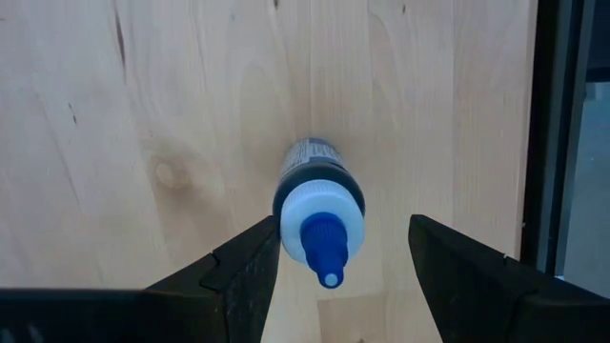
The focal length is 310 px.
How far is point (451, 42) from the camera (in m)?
0.19
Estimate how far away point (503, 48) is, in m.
0.20
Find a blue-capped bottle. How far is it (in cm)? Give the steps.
Pixel: (318, 201)
Edges: (274, 213), (363, 213)
Size in the image = 363 - 274 = 89 px
Real size ~ 3.1 cm
Distance = focal length * real size / size in the image = 310 * 3.1 / 89 = 10.8 cm
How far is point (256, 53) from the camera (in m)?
0.18
